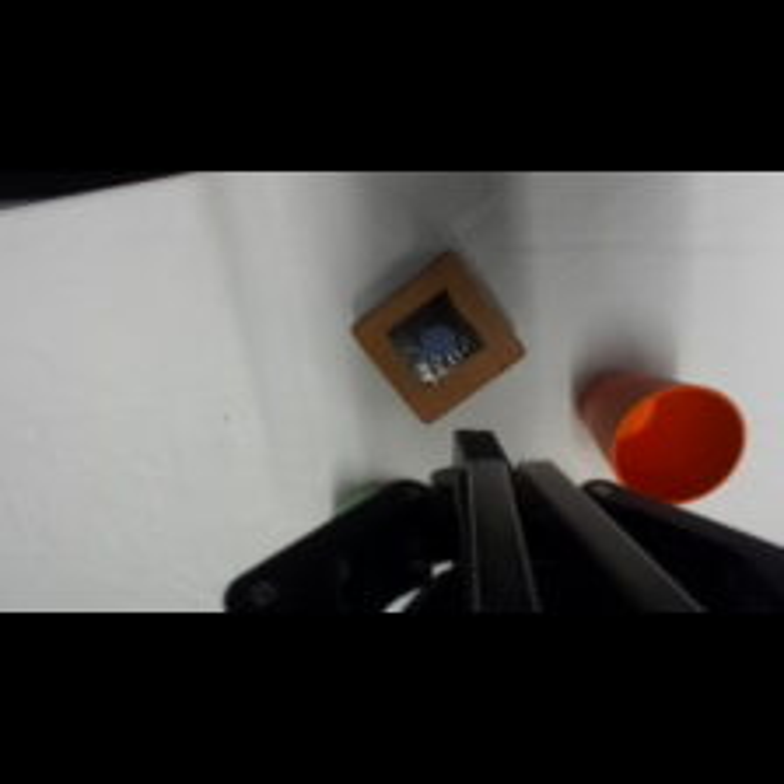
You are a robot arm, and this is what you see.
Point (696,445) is 2 inches above the tabletop.
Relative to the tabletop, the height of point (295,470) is 0 inches.
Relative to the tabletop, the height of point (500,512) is 10 inches.
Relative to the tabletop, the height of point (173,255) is 0 inches.
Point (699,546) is 10 inches above the tabletop.
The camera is 13 inches above the tabletop.
